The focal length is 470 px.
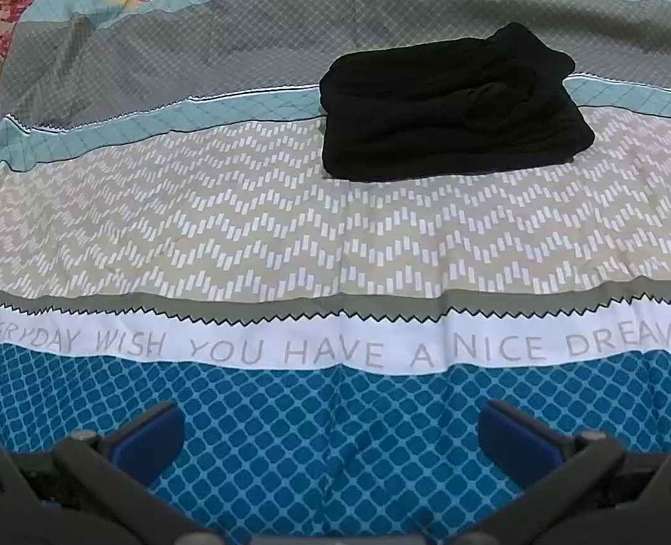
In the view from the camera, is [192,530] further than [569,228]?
No

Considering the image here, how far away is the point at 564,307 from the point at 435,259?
0.100 metres

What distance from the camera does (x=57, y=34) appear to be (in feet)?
2.100

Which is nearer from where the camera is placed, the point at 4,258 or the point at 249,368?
the point at 249,368

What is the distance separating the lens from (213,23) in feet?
2.132

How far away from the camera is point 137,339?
1.025 ft

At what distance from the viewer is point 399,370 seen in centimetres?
28.3

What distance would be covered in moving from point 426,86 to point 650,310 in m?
0.298

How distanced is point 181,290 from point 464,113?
0.925 ft

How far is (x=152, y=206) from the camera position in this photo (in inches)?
16.82

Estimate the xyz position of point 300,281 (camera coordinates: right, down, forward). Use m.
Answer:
(-0.025, 0.007, 0.340)

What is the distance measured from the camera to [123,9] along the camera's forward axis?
0.703 meters

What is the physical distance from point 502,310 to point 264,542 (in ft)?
0.878

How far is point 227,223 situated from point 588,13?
0.607 metres

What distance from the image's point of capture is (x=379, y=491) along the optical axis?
223mm

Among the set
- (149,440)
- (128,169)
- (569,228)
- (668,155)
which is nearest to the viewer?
(149,440)

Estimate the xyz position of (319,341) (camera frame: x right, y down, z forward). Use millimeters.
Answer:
(-10, 44, 298)

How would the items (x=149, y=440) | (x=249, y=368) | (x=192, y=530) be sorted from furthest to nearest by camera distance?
(x=249, y=368) → (x=149, y=440) → (x=192, y=530)

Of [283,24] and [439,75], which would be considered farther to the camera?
[283,24]

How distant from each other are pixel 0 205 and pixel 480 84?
603 millimetres

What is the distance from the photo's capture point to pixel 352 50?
619mm

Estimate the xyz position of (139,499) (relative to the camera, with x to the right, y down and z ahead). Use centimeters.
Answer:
(-3.3, 3.8, 6.8)

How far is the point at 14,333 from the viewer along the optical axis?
328 millimetres
